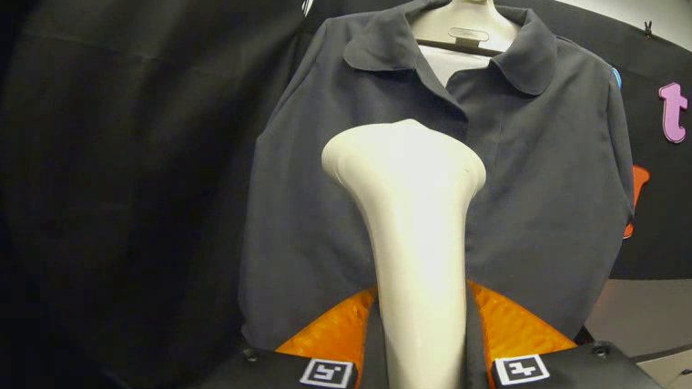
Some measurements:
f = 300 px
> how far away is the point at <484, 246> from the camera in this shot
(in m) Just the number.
0.277
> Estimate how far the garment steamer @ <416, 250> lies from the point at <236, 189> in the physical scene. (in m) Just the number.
0.967
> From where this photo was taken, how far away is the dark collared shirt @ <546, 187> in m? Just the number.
0.259
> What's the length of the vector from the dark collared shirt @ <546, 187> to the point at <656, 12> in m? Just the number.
2.347
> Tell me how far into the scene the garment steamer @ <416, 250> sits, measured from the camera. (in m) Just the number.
0.114
